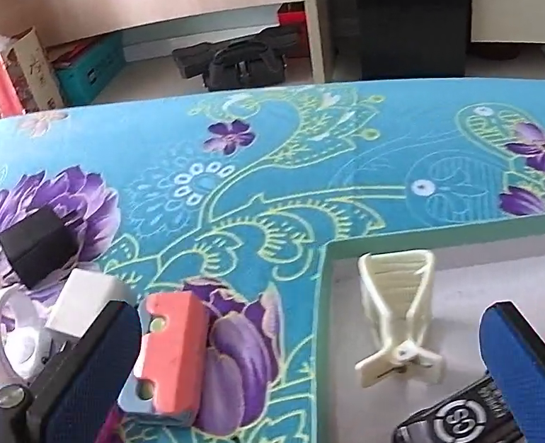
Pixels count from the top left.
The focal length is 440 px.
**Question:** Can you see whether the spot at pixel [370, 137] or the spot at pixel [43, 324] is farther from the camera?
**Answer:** The spot at pixel [370, 137].

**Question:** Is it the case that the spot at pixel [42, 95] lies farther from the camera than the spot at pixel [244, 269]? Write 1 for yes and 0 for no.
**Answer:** 1

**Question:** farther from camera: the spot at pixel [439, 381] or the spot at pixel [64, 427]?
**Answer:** The spot at pixel [439, 381].

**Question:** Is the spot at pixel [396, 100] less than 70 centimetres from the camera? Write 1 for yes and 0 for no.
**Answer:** 1

